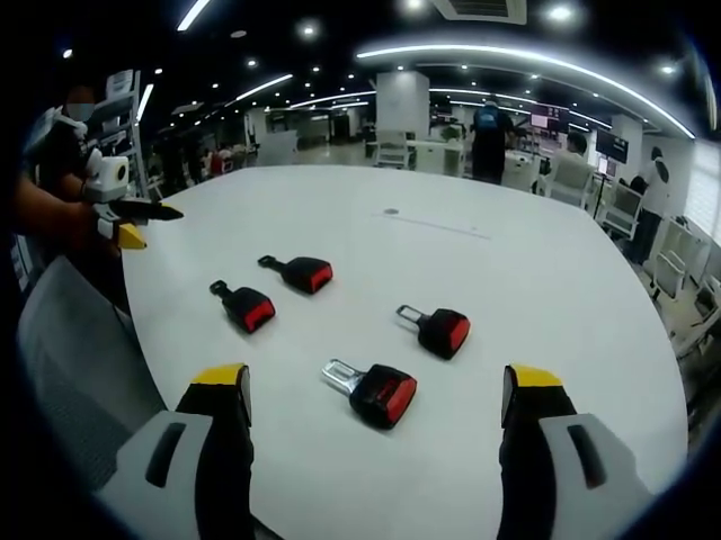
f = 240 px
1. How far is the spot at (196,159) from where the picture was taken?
398.2 centimetres
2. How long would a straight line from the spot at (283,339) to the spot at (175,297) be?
25.9 centimetres
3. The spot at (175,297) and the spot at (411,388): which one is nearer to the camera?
The spot at (411,388)
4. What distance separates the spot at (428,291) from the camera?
33.8 centimetres
